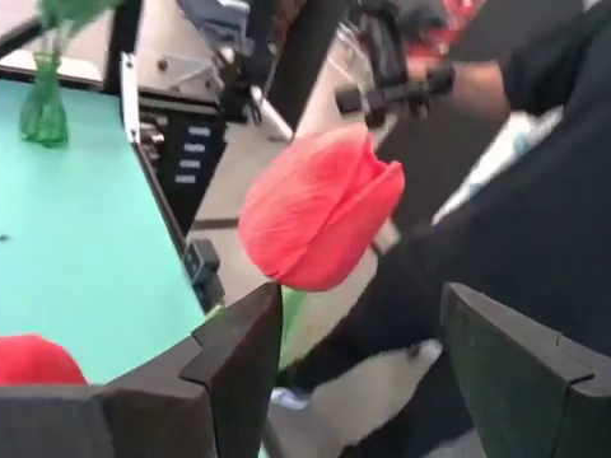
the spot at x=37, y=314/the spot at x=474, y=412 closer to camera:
The spot at x=474, y=412
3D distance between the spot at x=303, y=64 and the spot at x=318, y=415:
213.2 cm
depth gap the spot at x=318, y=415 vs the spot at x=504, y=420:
132.2 cm
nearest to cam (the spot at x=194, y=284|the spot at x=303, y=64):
The spot at x=194, y=284
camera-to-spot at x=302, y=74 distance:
270.9 cm
